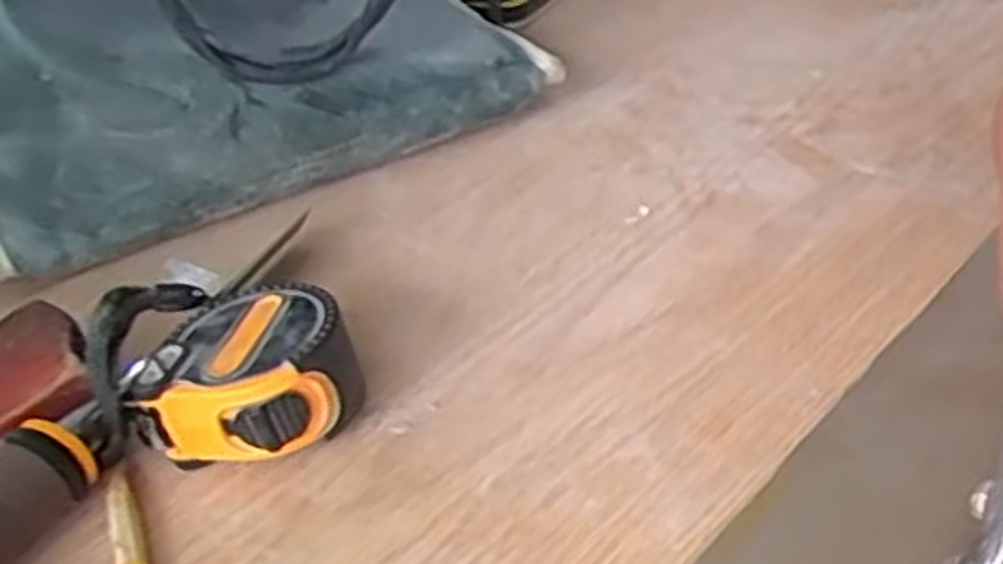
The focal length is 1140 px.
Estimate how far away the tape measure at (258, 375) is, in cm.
36.8
